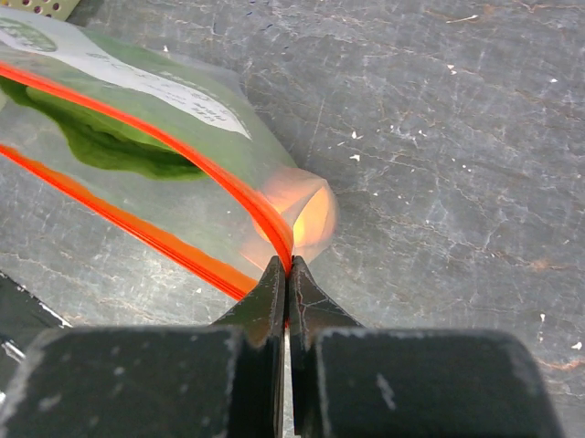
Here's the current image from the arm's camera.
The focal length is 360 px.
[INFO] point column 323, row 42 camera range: 0.40 m.
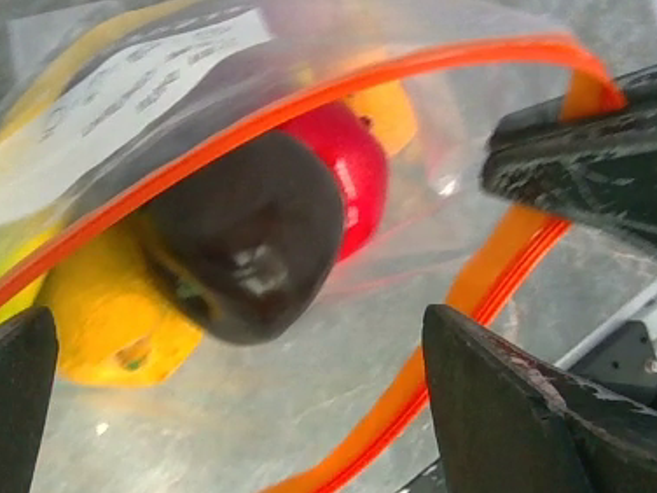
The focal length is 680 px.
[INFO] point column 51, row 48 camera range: 0.31 m.
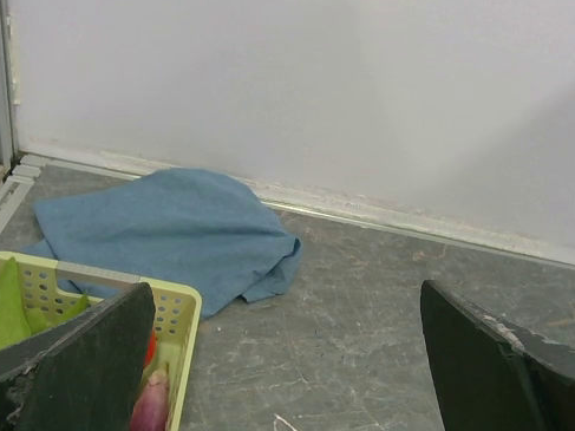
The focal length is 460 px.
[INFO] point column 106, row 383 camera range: 0.11 m.
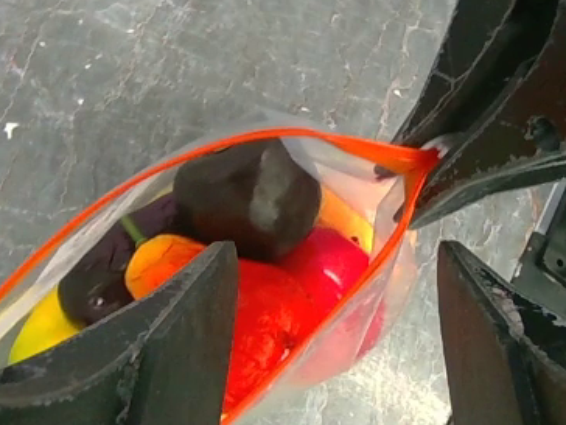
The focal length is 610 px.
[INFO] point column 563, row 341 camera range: 0.08 m.
